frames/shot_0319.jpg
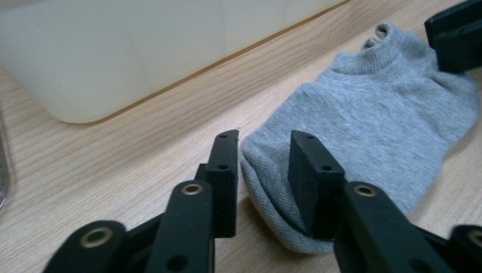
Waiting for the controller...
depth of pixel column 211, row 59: 16.9 cm
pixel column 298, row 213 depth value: 8.6 cm
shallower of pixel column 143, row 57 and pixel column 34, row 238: pixel column 34, row 238
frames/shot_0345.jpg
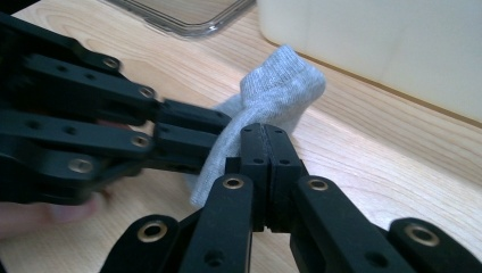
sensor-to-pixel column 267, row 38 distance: 20.6 cm
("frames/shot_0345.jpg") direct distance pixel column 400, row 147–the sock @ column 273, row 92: 9.8 cm
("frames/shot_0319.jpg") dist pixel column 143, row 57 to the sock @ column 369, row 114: 12.4 cm
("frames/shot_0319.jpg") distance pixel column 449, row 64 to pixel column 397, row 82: 3.9 cm
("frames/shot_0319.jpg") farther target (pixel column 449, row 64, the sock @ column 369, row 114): pixel column 449, row 64
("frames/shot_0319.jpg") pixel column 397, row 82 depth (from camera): 14.3 cm
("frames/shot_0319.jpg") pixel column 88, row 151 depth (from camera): 13.7 cm
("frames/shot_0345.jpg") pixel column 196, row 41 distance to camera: 22.2 cm
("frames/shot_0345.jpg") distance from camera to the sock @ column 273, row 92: 9.4 cm
